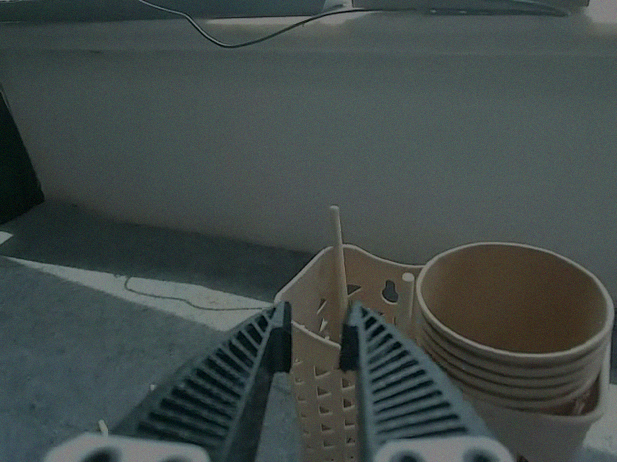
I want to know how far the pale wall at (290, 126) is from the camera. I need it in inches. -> approximately 19.0 in
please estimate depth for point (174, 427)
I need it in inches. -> approximately 3.2 in
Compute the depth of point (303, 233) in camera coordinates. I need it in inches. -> approximately 21.8 in
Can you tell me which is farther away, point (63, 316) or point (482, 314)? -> point (63, 316)
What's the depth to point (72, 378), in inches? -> approximately 15.5 in
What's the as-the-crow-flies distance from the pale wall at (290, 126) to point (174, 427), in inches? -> approximately 16.9 in
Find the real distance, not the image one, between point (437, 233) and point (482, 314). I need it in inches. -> approximately 10.4 in
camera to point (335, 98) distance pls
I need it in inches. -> approximately 17.5 in
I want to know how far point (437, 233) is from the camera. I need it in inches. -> approximately 18.9 in
